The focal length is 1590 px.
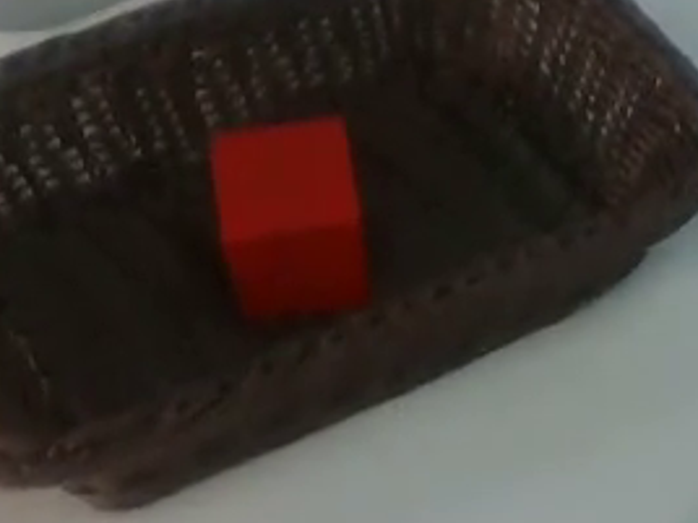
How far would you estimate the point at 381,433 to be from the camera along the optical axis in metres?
0.576

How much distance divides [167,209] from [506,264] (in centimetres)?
16.6

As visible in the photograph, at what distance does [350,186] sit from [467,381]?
8.6 cm

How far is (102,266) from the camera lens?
2.043ft

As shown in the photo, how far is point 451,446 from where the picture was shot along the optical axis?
568mm

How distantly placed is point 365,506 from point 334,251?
0.090 meters

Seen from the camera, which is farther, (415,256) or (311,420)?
(415,256)

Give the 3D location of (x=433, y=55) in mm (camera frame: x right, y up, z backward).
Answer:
(36, 86, -675)

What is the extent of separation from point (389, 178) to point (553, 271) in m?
0.119

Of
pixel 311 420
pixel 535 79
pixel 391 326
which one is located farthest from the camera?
pixel 535 79

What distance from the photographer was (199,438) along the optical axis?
51.1 cm

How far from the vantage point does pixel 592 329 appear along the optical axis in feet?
1.956

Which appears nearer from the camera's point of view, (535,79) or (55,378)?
(55,378)

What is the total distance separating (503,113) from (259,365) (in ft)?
0.639

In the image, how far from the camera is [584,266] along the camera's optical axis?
0.551m

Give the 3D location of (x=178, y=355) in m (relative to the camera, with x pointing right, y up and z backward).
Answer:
(-0.062, -0.034, -0.590)

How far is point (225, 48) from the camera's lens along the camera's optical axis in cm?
63.9

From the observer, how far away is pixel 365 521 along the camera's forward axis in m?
0.551

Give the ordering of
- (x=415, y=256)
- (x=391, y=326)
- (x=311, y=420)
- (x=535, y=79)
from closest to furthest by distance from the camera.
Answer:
(x=391, y=326) < (x=311, y=420) < (x=415, y=256) < (x=535, y=79)

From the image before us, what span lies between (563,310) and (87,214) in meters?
0.193

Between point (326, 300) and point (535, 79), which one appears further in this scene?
point (535, 79)

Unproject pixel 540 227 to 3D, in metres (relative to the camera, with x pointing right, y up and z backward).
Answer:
(0.074, 0.013, -0.613)

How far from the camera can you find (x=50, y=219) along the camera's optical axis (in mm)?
640
